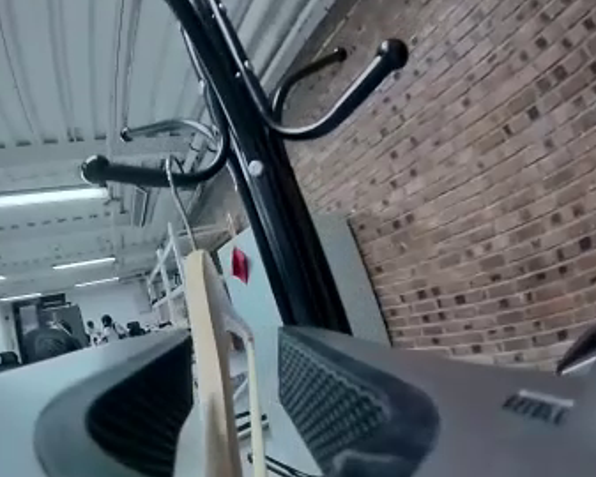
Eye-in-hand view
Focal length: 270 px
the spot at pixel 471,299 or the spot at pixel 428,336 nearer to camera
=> the spot at pixel 471,299
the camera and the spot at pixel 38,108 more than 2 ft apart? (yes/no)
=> yes
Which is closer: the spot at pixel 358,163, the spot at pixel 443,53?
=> the spot at pixel 443,53
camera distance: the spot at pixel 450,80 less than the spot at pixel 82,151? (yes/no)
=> yes
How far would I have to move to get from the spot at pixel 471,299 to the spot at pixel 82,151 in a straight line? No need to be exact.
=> 10 ft
